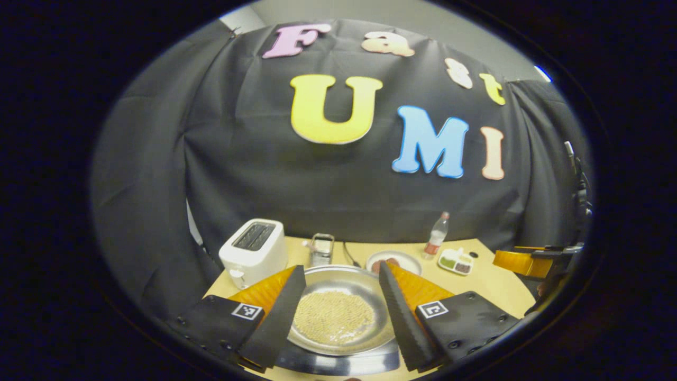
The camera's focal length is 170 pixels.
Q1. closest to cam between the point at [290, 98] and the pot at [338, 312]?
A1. The pot at [338, 312].

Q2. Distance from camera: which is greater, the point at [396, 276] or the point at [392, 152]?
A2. The point at [392, 152].

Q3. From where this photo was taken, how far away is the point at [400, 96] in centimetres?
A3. Around 51 cm.

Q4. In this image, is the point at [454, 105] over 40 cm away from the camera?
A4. Yep.

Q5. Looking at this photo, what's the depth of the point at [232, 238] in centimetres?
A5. Around 37 cm.

